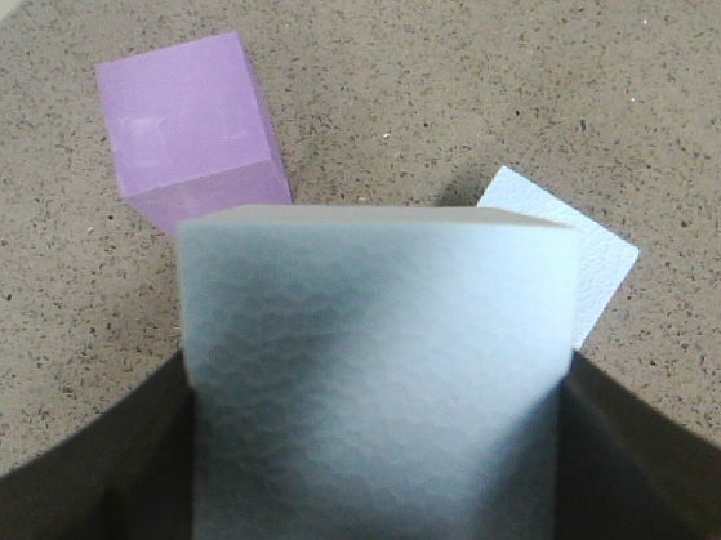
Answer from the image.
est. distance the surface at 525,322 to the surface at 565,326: 0.007 m
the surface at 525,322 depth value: 0.094 m
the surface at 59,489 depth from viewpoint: 0.070 m
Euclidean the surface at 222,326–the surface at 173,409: 0.013 m
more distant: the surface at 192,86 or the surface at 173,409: The surface at 192,86
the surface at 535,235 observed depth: 0.092 m
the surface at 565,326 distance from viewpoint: 0.096 m
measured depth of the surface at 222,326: 0.094 m
